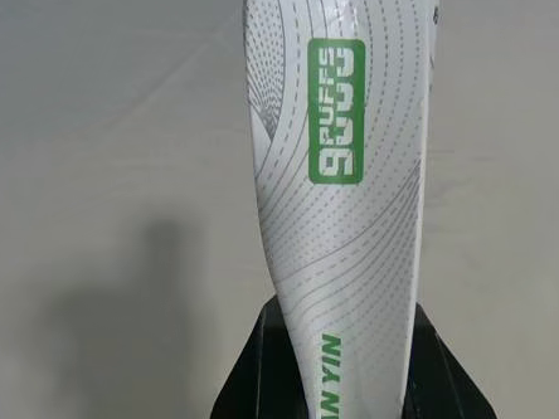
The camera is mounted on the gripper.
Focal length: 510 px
How far away does the surface at (16, 305) sit from the point where this was shot? Give it in cm. Round it. Answer in a sentence. Answer: The camera sees the surface at (16, 305) at a depth of 34 centimeters.
How far away does the white tea packet @ (339, 188) sit from the point where this was shot? Give it in cm. Round it. Answer in a sentence. Answer: The camera sees the white tea packet @ (339, 188) at a depth of 6 centimeters.
How far away does the surface at (103, 183) sit from the point where this was shot? Give it in cm. Round it. Answer in a sentence. Answer: The camera sees the surface at (103, 183) at a depth of 40 centimeters.
How far away does the surface at (505, 210) sit from the point where this was shot? Give it in cm. Round it. Answer in a sentence. Answer: The camera sees the surface at (505, 210) at a depth of 42 centimeters.
